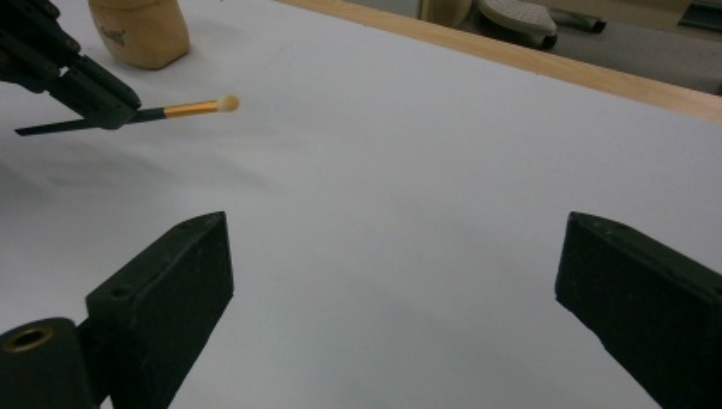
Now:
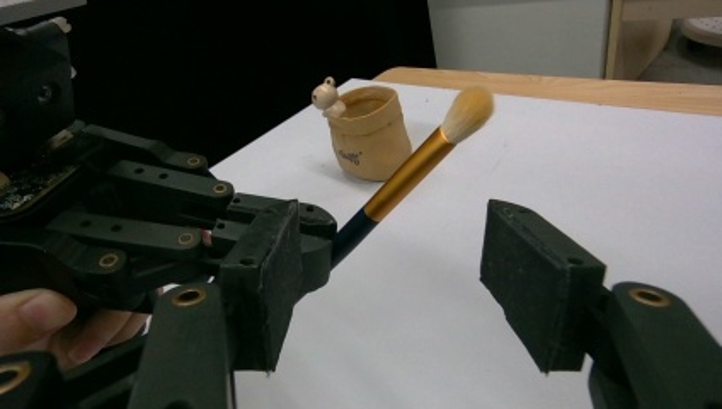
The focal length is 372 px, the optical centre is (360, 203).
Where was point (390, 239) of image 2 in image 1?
hidden
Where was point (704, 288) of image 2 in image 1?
[384, 154]
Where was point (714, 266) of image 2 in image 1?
[395, 140]
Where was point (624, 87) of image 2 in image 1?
[392, 18]
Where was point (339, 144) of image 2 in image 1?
[99, 18]
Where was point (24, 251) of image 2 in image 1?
out of view
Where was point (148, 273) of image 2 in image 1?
moved
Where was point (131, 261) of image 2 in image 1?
moved
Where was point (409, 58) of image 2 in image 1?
out of view
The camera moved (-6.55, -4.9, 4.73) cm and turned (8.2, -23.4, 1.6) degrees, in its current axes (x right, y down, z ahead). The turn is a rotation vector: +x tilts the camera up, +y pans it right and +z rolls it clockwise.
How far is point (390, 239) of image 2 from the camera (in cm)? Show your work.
Match in image 1: hidden, so can't triangulate
Depth ≈ 31.7 cm
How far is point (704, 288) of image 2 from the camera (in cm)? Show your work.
Match in image 1: (384, 154)
Lens distortion: small
Corrected for the turn = (384, 154) rotated by (-8.2, 23.4, -1.6) degrees = (549, 203)
Parallax in x = 549 − 704 = -155 px
Pixels from centre = 549 − 360 = 189 px
Depth = (focal length × move right − pixels from centre × move ahead) ÷ parallax = (372 × (-6.55) − 189 × 4.73) ÷ (-155) = (-2436.6 − 893.97) ÷ (-155) = -3330.57 ÷ (-155) = 21.5 cm
